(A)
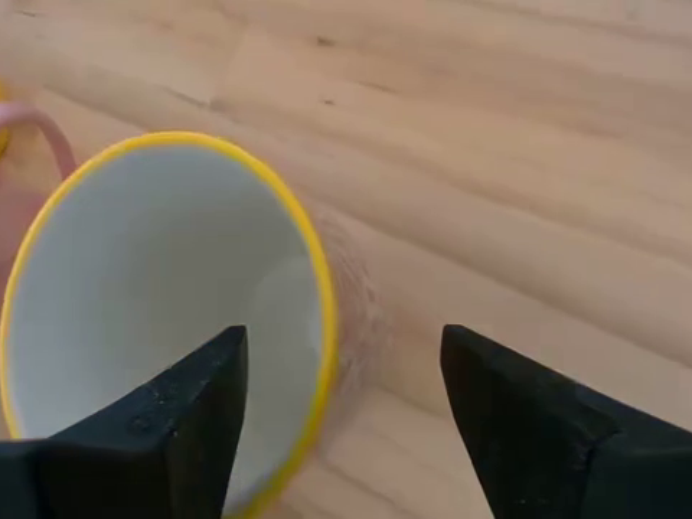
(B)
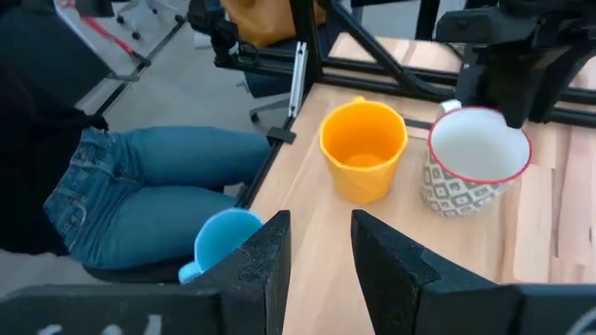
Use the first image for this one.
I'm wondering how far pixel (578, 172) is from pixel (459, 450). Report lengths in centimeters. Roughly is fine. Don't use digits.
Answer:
eleven centimetres
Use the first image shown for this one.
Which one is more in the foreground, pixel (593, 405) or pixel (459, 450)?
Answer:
pixel (593, 405)
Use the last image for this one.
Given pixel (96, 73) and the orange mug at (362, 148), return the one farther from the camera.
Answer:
pixel (96, 73)
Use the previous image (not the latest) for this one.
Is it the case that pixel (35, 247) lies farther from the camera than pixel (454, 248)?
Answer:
no
